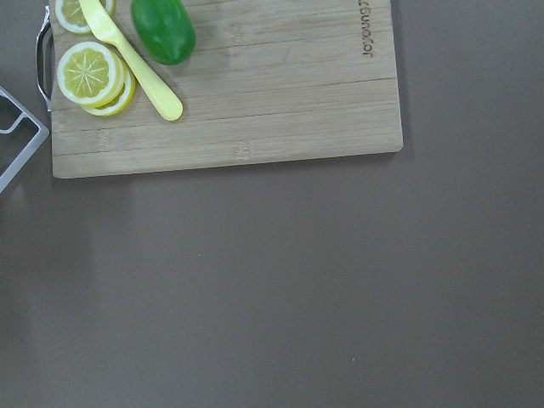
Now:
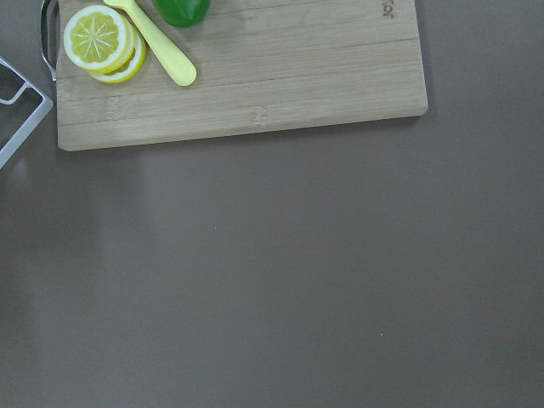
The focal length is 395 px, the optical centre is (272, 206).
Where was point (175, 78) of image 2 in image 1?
[162, 113]
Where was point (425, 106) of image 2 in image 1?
[400, 144]
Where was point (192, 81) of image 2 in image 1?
[179, 116]
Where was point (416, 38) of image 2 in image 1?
[394, 78]
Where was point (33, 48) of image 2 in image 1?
[30, 79]
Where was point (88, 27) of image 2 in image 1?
[80, 63]
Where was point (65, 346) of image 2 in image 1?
[60, 361]
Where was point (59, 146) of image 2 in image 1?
[54, 175]
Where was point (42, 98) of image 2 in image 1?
[38, 128]
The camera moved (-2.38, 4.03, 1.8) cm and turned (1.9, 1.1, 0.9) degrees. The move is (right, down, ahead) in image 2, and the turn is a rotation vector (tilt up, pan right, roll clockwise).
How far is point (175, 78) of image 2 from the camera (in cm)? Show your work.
Same point in image 1: (162, 113)
Lens distortion: small
Corrected for the turn = (162, 113) rotated by (-1.9, -1.1, -0.9) degrees = (153, 128)
Shift in y = 128 - 78 = 50 px
Pixels from centre = 128 - 206 = -78 px
Depth = (focal length * move down - pixels from centre * move ahead) / shift = (395 * 4.03 - (-78) * 1.8) / 50 = (1591.85 - (-140.4)) / 50 = 1732.25 / 50 = 34.6 cm
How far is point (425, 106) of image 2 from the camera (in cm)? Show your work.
Same point in image 1: (400, 144)
Lens distortion: small
Corrected for the turn = (400, 144) rotated by (-1.9, -1.1, -0.9) degrees = (390, 156)
Shift in y = 156 - 106 = 50 px
Pixels from centre = 156 - 206 = -50 px
Depth = (focal length * move down - pixels from centre * move ahead) / shift = (395 * 4.03 - (-50) * 1.8) / 50 = (1591.85 - (-90)) / 50 = 1681.85 / 50 = 33.6 cm
